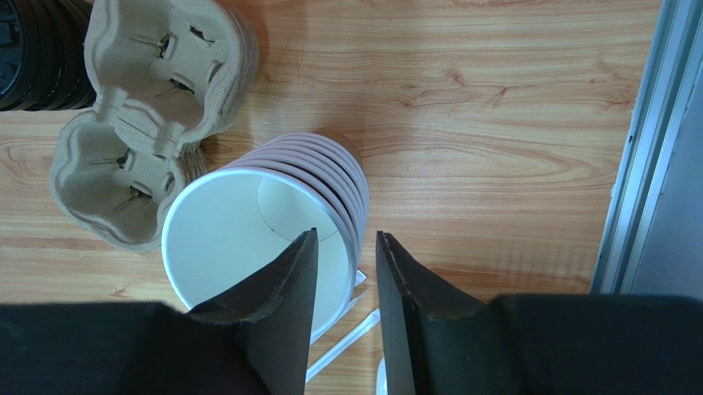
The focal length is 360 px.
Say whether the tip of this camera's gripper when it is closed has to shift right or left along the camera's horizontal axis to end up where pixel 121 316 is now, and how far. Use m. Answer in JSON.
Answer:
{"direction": "left", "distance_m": 0.021}

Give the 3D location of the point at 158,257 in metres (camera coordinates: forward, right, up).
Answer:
(0.390, -0.208, -0.067)

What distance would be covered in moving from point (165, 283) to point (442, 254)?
308 mm

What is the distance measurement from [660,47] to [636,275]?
0.666 ft

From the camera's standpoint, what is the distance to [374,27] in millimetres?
285

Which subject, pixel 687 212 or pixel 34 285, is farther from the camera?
pixel 34 285

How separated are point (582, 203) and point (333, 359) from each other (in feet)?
1.00

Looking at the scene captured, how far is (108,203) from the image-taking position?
11.99 inches

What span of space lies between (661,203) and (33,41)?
1.681 ft

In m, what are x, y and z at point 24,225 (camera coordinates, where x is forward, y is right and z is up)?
(0.400, -0.368, -0.034)

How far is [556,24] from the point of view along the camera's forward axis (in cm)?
26.8

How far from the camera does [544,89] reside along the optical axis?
285 mm

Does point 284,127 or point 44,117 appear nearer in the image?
point 284,127

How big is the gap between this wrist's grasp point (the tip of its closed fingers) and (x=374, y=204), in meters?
0.19

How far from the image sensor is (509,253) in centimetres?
33.5

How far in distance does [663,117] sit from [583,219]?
0.342 ft

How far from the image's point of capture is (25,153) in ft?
1.21

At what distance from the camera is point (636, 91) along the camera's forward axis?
0.907 ft

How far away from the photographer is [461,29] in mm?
278

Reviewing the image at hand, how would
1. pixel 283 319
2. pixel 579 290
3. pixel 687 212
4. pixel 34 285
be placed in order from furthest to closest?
1. pixel 34 285
2. pixel 579 290
3. pixel 687 212
4. pixel 283 319

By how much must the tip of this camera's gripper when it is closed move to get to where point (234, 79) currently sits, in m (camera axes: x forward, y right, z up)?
(0.092, -0.076, 0.097)

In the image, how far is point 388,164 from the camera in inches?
12.67

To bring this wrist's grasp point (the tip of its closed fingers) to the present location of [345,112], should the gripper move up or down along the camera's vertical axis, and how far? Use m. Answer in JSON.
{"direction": "up", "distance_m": 0.090}

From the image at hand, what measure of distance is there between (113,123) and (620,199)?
426mm

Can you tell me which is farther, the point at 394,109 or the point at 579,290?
the point at 579,290

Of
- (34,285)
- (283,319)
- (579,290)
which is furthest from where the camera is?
(34,285)

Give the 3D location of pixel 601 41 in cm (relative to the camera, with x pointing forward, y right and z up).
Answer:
(26.8, 19.5, 11.8)
